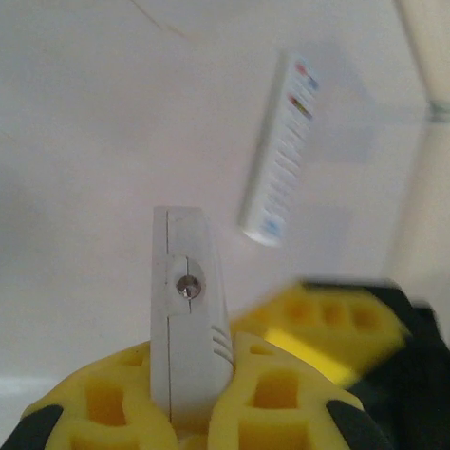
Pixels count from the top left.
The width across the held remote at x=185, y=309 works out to 16 millimeters.
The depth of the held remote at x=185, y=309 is 75 millimeters.
